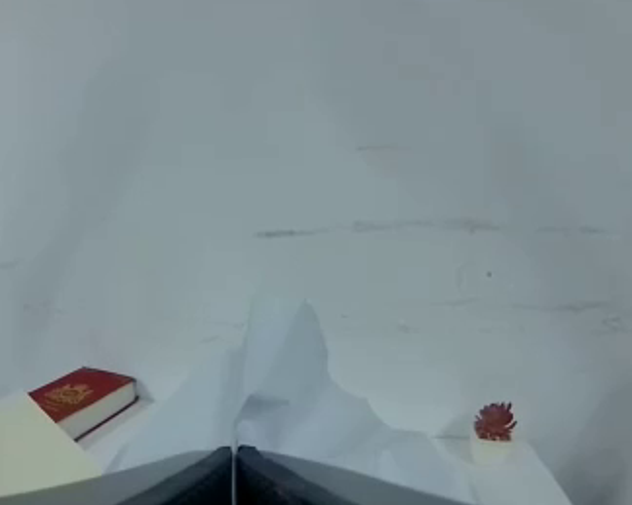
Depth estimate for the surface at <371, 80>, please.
I'd estimate 40.6 centimeters.

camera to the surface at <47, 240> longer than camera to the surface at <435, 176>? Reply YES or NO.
YES

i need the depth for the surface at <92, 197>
Its depth is about 46.1 centimeters.

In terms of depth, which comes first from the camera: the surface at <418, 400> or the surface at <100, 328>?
The closer one is the surface at <418, 400>.

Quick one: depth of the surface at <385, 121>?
40.5 centimeters, roughly.

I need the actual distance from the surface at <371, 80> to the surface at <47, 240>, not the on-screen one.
69.1 centimeters or so.

